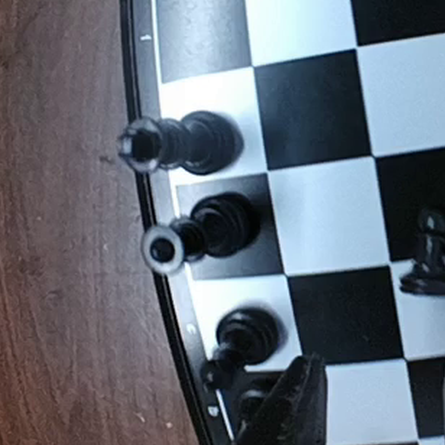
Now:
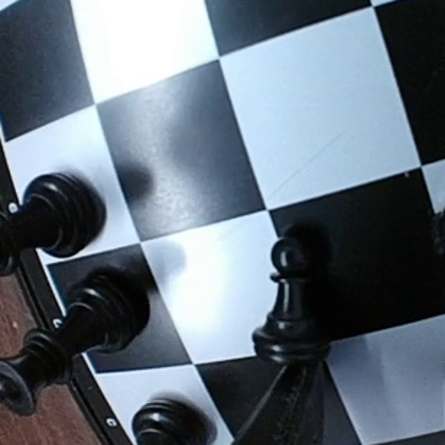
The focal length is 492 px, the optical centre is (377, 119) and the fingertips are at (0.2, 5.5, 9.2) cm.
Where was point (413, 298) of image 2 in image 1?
out of view
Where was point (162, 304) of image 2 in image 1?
[272, 223]
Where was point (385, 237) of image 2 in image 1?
out of view
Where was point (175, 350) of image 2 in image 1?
[273, 262]
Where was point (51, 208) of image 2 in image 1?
[207, 133]
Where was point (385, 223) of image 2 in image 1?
out of view
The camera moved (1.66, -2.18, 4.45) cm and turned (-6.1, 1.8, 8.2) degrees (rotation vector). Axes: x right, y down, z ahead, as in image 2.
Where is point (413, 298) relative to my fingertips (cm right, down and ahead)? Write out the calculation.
In image 1: out of view, so can't triangulate
Depth by eye ≈ 9.5 cm
Right of the camera = (x - centre x) · depth / focal length = (413 - 377) · 9.5 / 492 = 0.7 cm
Down from the camera = (y - centre y) · depth / focal length = (298 - 119) · 9.5 / 492 = 3.5 cm
From the fingertips = (right, down, depth) - fingertips = (0.7, 3.5, 9.5) - (0.2, 5.5, 9.2) = (0.5, -2.0, 0.3) cm
Is that point where the fingertips would close? maybe
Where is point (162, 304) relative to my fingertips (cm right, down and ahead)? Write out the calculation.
In image 1: (272, 223)
Lens distortion: too large to triangulate
Depth by eye ≈ 9.8 cm
Right of the camera ≈ -4.8 cm
Down from the camera ≈ 4.2 cm
From the fingertips = (right, down, depth) - fingertips = (-4.8, 4.2, 9.8) - (0.2, 5.5, 9.2) = (-5.0, -1.3, 0.6) cm
Is that point where the fingertips would close? maybe
